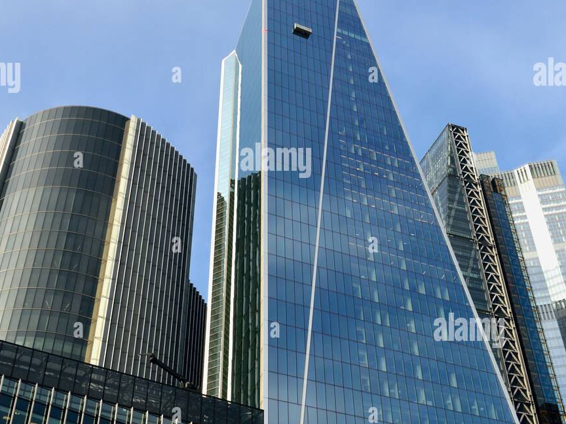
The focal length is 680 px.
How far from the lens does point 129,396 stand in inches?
2656

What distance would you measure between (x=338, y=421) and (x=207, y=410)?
53.2ft

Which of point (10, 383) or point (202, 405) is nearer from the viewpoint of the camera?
point (10, 383)

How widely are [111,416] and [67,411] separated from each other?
4.21m

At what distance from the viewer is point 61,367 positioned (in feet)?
214

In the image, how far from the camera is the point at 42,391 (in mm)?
62141

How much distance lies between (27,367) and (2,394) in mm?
4144

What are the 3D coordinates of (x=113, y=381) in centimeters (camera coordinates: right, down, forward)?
(-1687, 1677, 6759)

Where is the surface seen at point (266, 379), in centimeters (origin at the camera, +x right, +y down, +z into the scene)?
(-196, 1932, 7928)

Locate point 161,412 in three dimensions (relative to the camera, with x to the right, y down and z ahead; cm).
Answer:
(-1223, 2010, 6868)

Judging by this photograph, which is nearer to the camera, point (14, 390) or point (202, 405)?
point (14, 390)

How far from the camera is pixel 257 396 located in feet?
264

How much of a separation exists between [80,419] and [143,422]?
639 centimetres

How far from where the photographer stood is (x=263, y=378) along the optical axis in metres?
79.8

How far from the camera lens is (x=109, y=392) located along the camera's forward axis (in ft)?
218

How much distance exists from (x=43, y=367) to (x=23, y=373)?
6.88 feet

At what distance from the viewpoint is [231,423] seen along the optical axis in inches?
2917

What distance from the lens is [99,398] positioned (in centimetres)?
6511

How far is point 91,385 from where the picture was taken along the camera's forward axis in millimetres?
65753

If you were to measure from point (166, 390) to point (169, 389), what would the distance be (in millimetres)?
601
